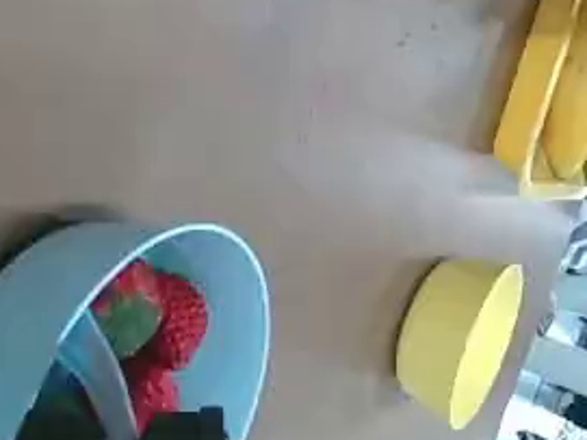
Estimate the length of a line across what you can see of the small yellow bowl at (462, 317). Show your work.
Real size ≈ 10.2 cm
Opposite edges: (430, 408), (479, 260)
Apparent size = √((479 − 430)² + (408 − 260)²) = 156 px
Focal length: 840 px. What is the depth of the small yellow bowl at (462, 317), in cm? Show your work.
Depth = focal length × real size / apparent size = 840 × 10.2 / 156 = 54.9 cm
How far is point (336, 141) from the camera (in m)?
0.402
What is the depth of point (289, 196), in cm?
38.1
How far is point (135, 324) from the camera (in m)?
0.253
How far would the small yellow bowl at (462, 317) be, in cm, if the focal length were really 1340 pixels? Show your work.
Depth = focal length × real size / apparent size = 1340 × 10.2 / 156 = 87.6 cm
